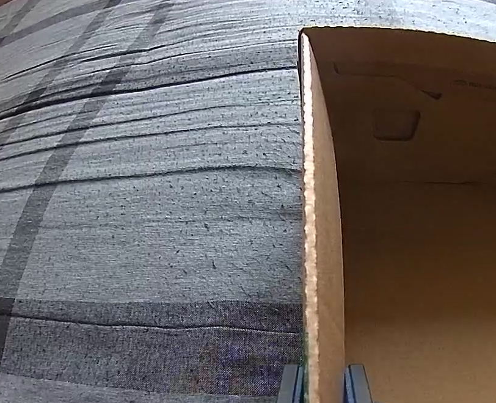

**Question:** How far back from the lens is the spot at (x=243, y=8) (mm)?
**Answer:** 481

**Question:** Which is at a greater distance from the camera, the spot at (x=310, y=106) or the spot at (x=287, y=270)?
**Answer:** spot at (x=287, y=270)

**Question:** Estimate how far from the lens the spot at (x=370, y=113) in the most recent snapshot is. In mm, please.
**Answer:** 217

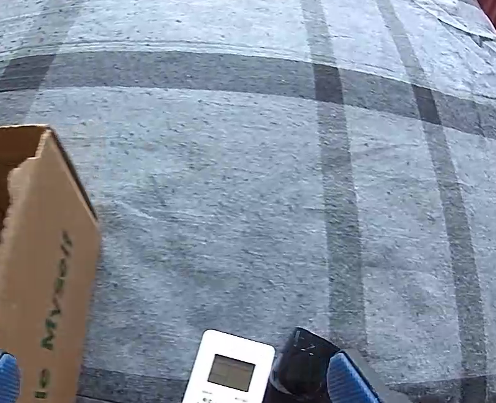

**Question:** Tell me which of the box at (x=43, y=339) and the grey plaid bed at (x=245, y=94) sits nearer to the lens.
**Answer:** box

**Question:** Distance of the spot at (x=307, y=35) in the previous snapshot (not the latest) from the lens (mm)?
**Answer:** 184

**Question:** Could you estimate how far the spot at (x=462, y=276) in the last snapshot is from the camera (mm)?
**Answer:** 276

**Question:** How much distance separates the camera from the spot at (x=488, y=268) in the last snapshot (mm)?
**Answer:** 283

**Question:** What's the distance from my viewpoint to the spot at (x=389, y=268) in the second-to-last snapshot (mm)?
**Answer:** 205

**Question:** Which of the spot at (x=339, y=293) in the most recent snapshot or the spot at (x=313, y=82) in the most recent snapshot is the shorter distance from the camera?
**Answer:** spot at (x=339, y=293) in the most recent snapshot

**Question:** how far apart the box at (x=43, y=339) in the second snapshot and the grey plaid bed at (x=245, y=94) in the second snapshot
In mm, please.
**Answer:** 264

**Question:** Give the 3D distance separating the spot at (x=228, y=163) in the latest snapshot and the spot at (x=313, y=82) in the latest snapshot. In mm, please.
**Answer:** 132

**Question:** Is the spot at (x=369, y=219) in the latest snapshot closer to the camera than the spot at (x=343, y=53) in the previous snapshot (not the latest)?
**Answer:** no

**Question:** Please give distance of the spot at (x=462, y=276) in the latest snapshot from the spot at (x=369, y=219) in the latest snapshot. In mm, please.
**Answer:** 98

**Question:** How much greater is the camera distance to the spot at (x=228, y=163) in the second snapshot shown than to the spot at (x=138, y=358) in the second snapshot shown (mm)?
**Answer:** 81

